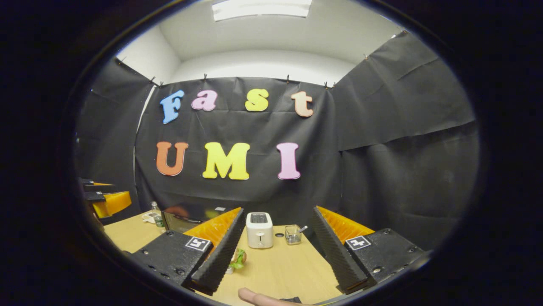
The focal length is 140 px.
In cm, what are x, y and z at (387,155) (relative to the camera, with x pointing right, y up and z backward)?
(58.4, 0.2, -52.1)

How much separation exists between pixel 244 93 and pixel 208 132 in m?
0.473

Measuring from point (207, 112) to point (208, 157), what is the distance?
1.329 feet

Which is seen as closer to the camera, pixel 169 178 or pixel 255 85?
pixel 169 178

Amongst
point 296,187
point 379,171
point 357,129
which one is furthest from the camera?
point 296,187

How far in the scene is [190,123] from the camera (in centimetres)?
91.3

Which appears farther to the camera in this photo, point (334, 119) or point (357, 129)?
point (334, 119)

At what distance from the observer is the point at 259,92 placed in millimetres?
1029

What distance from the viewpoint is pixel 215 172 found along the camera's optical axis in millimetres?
914

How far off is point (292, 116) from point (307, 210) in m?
0.811

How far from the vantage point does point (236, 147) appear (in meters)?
0.956

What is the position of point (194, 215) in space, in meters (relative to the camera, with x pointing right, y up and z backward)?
(-0.588, -0.502, -0.807)

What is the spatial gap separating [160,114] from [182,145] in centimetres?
45.2

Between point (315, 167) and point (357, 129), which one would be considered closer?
point (357, 129)

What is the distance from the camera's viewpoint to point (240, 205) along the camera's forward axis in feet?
2.903

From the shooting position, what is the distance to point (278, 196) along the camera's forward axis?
0.918 m

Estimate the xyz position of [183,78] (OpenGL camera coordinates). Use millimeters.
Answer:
(-964, 953, -1007)

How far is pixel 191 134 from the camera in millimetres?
910

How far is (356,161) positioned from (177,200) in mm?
1309

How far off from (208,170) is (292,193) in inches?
24.98

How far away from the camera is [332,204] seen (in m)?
0.912

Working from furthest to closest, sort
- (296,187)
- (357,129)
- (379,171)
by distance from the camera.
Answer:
(296,187) → (357,129) → (379,171)

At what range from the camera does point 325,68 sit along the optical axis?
1.474 metres
